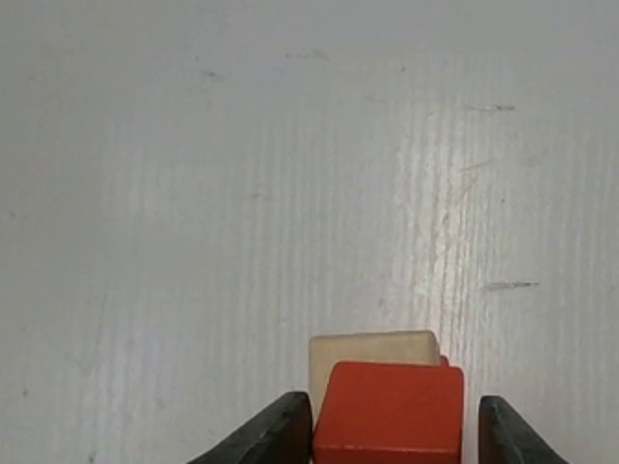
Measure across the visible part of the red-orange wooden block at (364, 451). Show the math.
Physical size ≈ 2.9 cm
Endpoints: (312, 450), (458, 455)
Size in the image = sqrt((458 - 312)^2 + (455 - 450)^2) = 146 px
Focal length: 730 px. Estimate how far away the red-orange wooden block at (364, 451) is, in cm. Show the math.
Depth = focal length * physical size / size in the image = 730 * 2.9 / 146 = 14.5 cm
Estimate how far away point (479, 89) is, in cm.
25.4
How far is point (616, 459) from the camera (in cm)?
22.9
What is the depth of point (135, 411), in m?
0.241
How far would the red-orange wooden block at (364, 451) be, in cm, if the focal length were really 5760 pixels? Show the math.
Depth = focal length * physical size / size in the image = 5760 * 2.9 / 146 = 114.4 cm
